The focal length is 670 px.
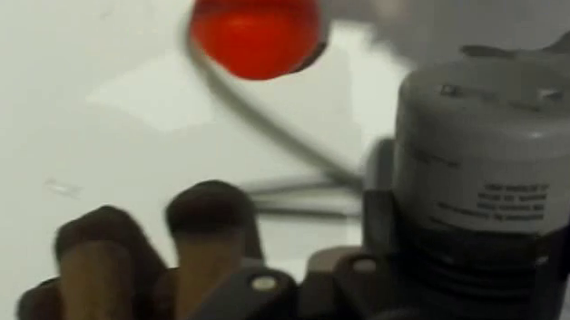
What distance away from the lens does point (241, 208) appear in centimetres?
28.6

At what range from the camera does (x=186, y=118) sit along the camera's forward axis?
282 millimetres

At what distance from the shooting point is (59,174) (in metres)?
0.30

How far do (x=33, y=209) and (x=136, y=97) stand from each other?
2.90 inches

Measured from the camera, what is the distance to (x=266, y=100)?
0.27m

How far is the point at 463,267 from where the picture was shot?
147 mm

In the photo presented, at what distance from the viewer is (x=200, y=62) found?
0.27 meters

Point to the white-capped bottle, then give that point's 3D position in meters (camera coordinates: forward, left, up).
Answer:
[492, 164], at (0.134, -0.043, -0.001)

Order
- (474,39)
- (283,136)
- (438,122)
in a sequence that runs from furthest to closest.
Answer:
(283,136), (474,39), (438,122)

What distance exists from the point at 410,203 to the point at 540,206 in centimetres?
2.9

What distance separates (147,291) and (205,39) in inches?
4.57

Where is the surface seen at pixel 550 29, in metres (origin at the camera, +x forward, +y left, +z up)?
(0.247, -0.103, 0.051)

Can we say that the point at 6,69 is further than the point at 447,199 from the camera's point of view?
Yes

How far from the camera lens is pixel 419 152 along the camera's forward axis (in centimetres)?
14.5

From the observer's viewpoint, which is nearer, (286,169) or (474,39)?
(474,39)

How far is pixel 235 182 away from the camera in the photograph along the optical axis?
0.949ft

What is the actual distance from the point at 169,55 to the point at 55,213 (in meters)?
0.09

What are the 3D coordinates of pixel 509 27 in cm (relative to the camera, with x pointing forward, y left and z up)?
(24.9, -8.7, 5.2)
